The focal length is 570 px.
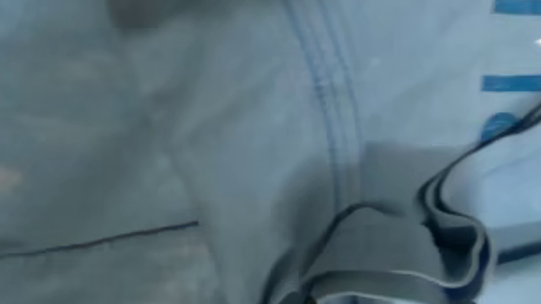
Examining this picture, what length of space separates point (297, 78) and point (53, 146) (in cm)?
7.1

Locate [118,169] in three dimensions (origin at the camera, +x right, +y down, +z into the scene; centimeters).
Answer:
(-4.3, 0.5, 17.8)

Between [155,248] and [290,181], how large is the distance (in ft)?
0.154

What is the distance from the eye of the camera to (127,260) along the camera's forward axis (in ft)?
0.618

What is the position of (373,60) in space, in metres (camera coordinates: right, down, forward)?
(0.030, -0.027, 0.164)

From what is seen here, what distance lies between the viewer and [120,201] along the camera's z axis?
18.1cm

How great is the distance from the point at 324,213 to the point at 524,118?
0.070 metres

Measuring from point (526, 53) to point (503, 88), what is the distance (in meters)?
0.013

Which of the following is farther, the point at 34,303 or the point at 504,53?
the point at 34,303

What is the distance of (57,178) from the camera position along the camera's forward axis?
7.02 inches

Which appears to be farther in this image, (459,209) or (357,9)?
(459,209)

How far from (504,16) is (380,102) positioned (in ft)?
0.147

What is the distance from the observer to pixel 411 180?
0.585 ft

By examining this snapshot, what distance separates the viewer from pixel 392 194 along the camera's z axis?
180 mm

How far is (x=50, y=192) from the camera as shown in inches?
7.07

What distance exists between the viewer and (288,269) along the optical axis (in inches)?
7.24

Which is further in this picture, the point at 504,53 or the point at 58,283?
the point at 58,283

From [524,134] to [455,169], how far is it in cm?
2.4

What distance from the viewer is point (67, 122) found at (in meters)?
0.173

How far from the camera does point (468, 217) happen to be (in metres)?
0.175

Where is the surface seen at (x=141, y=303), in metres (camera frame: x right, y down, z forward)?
(-0.039, 0.047, 0.194)
